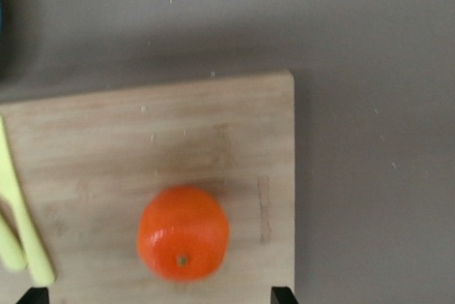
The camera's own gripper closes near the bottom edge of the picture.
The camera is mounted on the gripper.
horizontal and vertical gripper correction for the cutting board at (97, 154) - Left: 6.2 centimetres, up: 4.9 centimetres.
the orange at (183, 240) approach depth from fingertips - 10.7 centimetres.
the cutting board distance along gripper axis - 14.8 centimetres.
